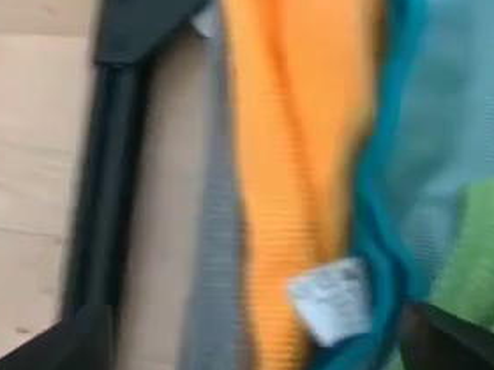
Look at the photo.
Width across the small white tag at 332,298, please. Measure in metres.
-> 0.021 m
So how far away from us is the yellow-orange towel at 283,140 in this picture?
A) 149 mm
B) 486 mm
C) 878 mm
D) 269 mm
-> A)
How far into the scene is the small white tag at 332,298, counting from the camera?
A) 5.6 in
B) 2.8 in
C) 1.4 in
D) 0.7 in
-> A)
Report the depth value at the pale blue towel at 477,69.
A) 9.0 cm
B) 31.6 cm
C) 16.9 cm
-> C)
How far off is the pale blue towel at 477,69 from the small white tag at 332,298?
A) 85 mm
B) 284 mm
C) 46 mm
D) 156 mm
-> A)
